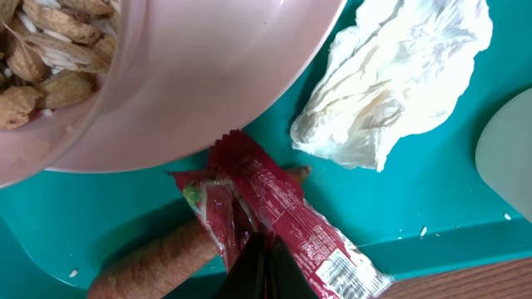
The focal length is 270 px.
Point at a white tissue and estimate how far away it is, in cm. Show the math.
Location: (392, 85)
Opposite edges: (333, 44), (453, 108)
Size in pixels = √((453 - 333)² + (108 - 44)²) = 136 px
Physical size ≈ 5.1 cm
Depth = focal length · physical size / size in pixels = 270 · 5.1 / 136 = 10.1 cm
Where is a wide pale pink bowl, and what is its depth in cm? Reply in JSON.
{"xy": [213, 55], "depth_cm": 10.3}
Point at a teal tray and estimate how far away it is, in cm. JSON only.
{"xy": [78, 218], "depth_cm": 13.4}
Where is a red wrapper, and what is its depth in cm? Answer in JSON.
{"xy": [243, 194], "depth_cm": 10.2}
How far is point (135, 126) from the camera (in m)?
0.108
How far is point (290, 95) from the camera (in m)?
0.116
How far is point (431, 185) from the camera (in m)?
0.143
